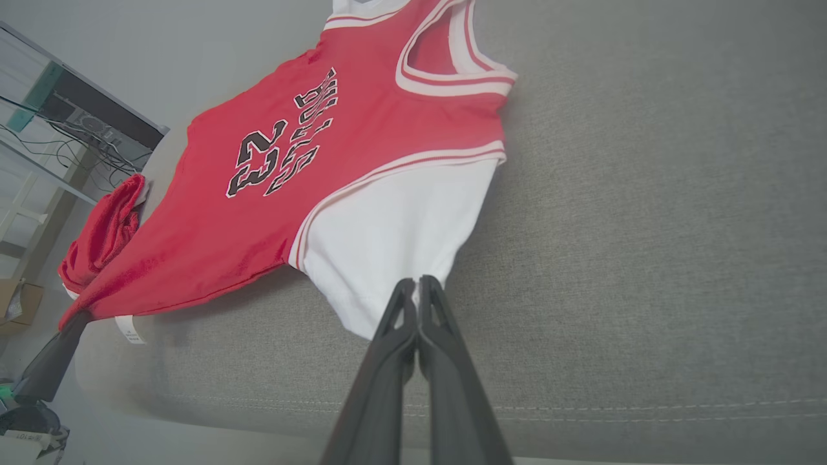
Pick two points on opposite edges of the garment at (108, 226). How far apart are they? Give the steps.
Physical size ≈ 16.0 cm
Edge pixels: (62, 281), (144, 186)
Apparent size = √((144 − 62)² + (281 − 186)²) = 125 px
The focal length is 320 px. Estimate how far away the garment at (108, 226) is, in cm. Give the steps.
Distance = focal length × physical size ÷ apparent size = 320 × 16.0 ÷ 125 = 41.0 cm
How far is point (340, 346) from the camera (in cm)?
23.3
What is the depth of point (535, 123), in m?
0.21
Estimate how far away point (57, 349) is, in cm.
25.8
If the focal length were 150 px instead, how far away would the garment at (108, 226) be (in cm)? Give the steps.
Distance = focal length × physical size ÷ apparent size = 150 × 16.0 ÷ 125 = 19.2 cm
